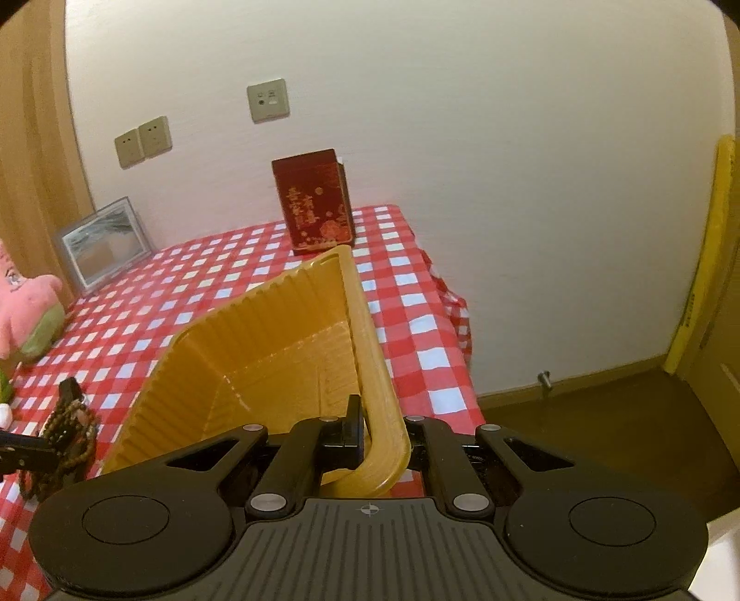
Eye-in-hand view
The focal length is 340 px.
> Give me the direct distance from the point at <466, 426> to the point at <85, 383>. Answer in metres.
That's roughly 0.482 metres.
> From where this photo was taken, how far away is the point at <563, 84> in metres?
Close to 0.578 metres.
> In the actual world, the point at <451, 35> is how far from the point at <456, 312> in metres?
It comes to 0.674 metres.
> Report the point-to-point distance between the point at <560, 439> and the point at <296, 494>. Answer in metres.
Roughly 1.216 metres.
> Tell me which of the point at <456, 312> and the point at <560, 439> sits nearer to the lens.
The point at <456, 312>, I think.
